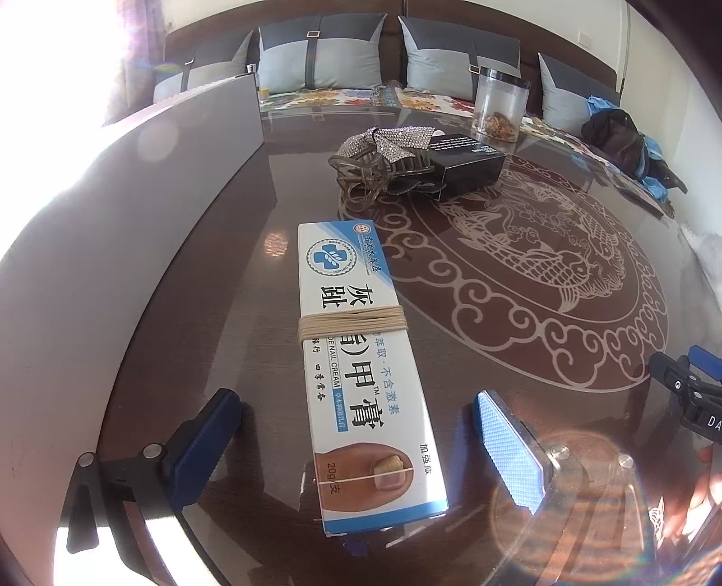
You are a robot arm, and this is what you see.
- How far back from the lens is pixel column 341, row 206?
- Approximately 7.8 in.
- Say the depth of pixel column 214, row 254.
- About 6.8 in.
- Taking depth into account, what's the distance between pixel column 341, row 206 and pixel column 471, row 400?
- About 6.3 in.
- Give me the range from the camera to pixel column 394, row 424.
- It's about 3.3 in away.
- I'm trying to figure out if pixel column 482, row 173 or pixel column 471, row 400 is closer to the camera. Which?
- Going with pixel column 471, row 400.
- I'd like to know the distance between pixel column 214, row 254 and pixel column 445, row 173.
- Just about 6.9 in.
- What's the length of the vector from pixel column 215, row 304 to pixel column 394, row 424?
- Straight line: 4.7 in.
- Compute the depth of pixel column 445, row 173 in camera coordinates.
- Maybe 7.0 in.
